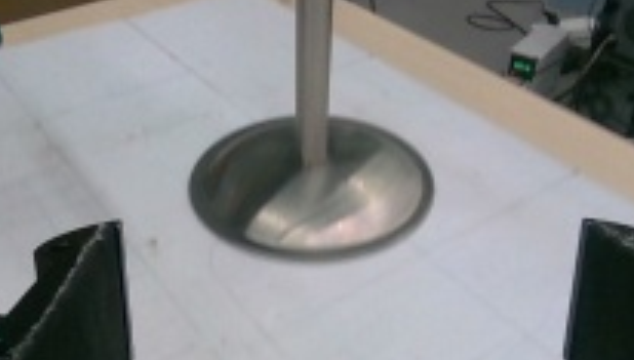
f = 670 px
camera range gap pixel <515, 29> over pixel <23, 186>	1.767 m.
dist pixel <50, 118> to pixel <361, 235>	0.248 m.
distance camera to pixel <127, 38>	0.578 m.
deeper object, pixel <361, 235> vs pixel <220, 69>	Pixel <220, 69>.
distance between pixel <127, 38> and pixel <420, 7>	1.873 m.
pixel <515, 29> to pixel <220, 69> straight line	1.821 m.
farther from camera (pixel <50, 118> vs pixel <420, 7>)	Pixel <420, 7>.
